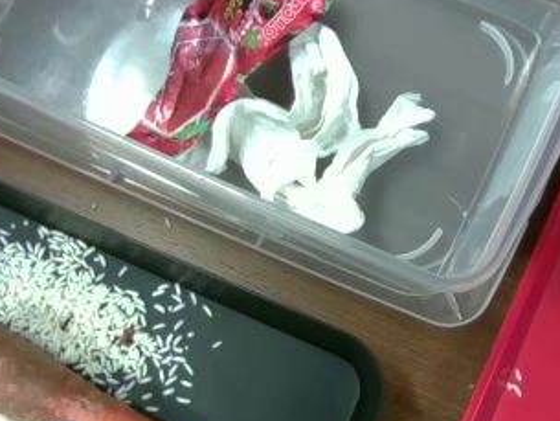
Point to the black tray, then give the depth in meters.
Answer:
[283, 398], 0.284 meters

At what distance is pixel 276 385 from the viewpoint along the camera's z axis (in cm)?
28.6

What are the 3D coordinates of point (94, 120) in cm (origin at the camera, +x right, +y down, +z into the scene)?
(-9.5, -4.7, 33.9)

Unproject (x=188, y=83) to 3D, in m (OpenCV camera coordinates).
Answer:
(-0.041, -0.059, 0.296)

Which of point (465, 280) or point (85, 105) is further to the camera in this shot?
point (85, 105)

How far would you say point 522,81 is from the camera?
30.8 centimetres

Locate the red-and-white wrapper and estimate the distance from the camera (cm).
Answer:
(228, 48), 30.4 cm

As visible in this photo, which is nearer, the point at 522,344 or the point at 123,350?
the point at 522,344

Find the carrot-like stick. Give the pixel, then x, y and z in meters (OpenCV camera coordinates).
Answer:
(56, 394), at (-0.095, 0.080, 0.274)

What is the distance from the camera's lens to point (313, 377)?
28.5cm

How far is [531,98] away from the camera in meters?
0.286

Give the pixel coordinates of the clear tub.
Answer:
[531,188]

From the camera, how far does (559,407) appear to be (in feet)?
0.865

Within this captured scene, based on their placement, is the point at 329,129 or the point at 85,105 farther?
the point at 85,105

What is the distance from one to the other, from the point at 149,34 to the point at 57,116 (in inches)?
5.09

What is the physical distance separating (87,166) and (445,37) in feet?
0.660

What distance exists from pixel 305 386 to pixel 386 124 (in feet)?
0.439

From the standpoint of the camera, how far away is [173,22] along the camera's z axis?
34.9 centimetres

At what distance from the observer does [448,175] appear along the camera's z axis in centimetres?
29.9

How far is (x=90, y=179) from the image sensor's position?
1.080ft

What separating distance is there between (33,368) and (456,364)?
0.192 metres
